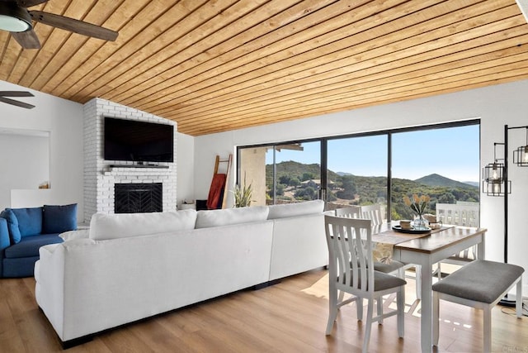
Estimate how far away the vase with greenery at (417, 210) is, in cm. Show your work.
Edges: (416, 193), (416, 229)
Real size ≈ 33.2 cm
Apparent size = 229 - 193 = 36 px
Focal length ≈ 330 px
Distance = focal length * real size / apparent size = 330 * 33.2 / 36 = 304.3 cm
